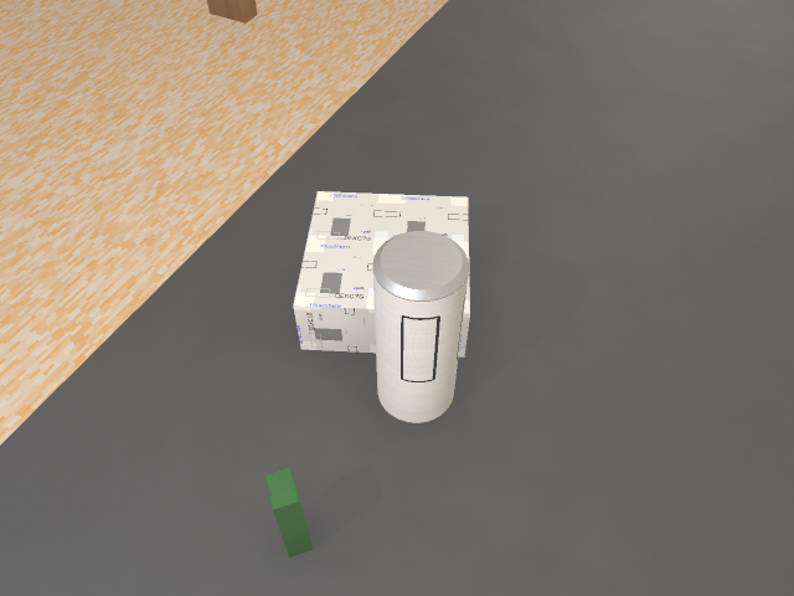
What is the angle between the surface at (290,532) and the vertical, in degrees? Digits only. 0
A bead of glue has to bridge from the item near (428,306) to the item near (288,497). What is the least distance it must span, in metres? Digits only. 0.087
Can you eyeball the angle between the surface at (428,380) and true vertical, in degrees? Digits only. 0
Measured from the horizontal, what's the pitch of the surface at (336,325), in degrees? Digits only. 90
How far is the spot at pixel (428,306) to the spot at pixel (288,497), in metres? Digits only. 0.122
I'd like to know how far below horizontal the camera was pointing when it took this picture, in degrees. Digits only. 49
